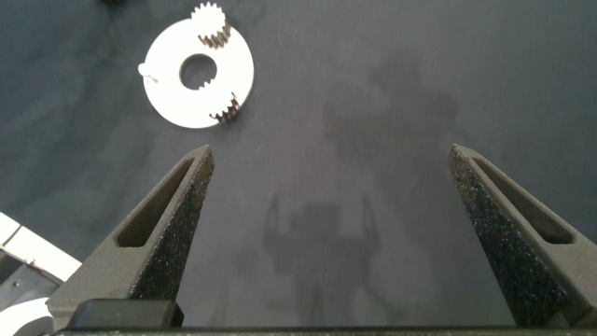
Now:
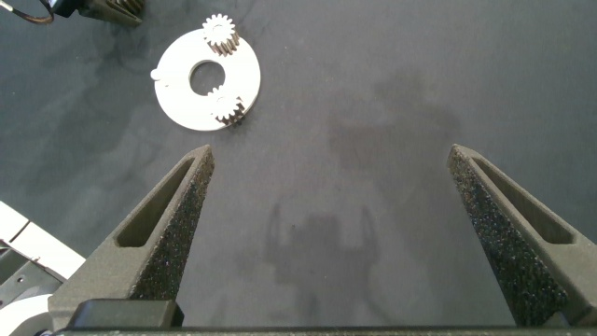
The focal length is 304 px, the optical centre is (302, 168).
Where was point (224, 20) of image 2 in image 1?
[213, 8]
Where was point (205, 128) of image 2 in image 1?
[199, 125]
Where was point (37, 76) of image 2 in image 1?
[20, 73]
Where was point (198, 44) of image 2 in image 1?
[187, 38]
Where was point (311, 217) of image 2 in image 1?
[309, 215]
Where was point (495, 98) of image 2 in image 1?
[498, 87]
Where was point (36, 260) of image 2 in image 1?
[31, 263]
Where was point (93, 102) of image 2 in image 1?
[81, 100]
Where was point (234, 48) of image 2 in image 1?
[225, 39]
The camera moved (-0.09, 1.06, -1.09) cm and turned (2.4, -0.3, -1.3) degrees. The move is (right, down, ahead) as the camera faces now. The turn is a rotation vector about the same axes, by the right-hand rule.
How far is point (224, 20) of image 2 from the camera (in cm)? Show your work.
Same point in image 1: (213, 8)
Lens distortion: small
With the camera's turn undone = (213, 8) rotated by (-2.4, 0.3, 1.3) degrees = (220, 22)
Shift in x = 220 - 224 = -4 px, too small to triangulate
Depth by eye ≈ 36.6 cm
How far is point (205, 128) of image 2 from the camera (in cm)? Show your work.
Same point in image 1: (199, 125)
Lens distortion: small
With the camera's turn undone = (199, 125) rotated by (-2.4, 0.3, 1.3) degrees = (202, 136)
Shift in y = 136 - 128 = 8 px, too small to triangulate
Depth by eye ≈ 38.2 cm
